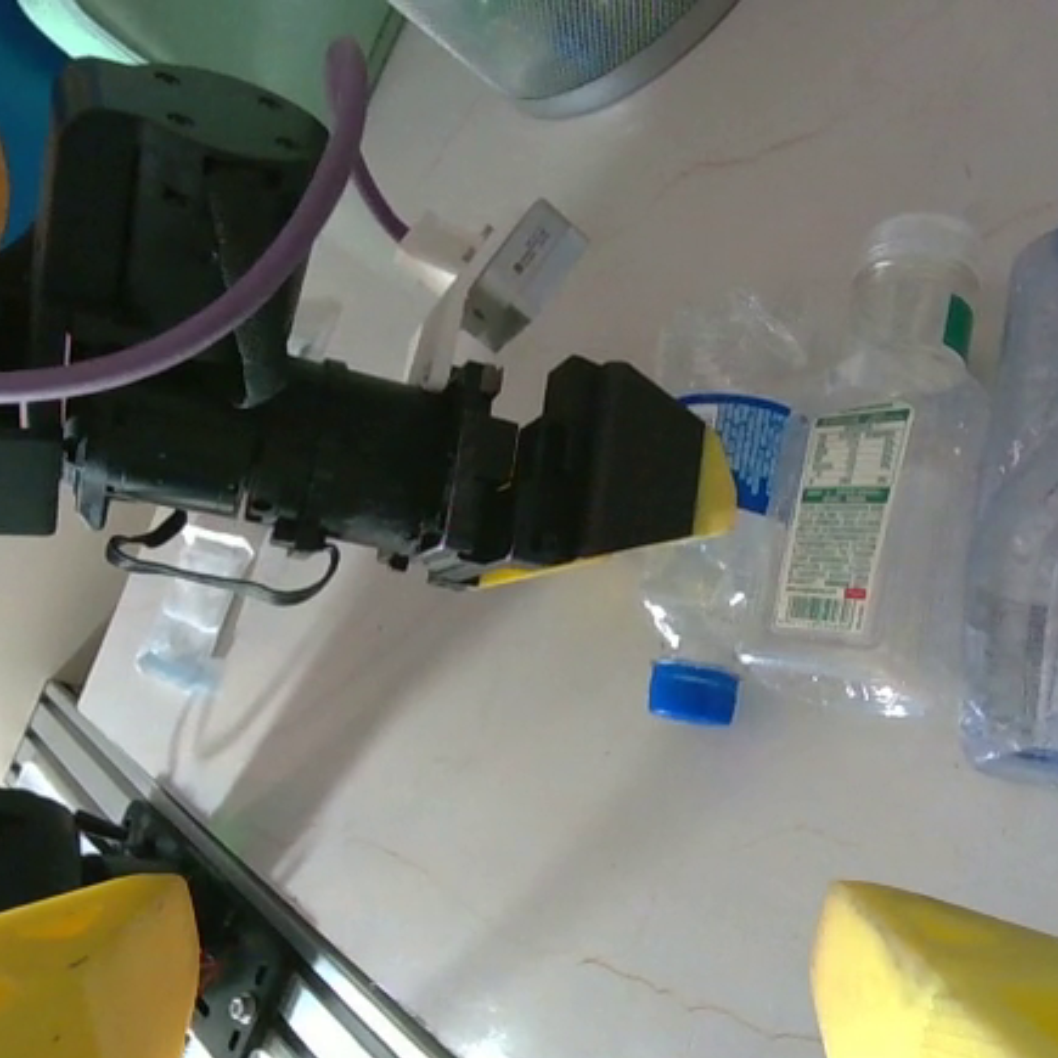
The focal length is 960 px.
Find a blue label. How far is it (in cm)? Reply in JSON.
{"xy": [747, 424], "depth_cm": 32.6}
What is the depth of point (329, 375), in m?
0.283
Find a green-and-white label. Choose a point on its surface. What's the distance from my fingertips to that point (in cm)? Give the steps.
Where the fingertips would meet: pixel (505, 925), depth ≈ 9.4 cm
Green-and-white label: pixel (854, 451), depth ≈ 28.7 cm
Forward = object depth - fingertip depth = 28.7 - 9.4 = 19.3 cm
Right of the fingertips ≈ 10.8 cm
Down from the fingertips ≈ -7.4 cm
Total distance = √(forward² + right² + down²) = √(19.3² + 10.8² + (-7.4)²) = 23.3 cm
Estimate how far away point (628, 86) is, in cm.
49.8
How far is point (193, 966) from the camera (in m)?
0.094
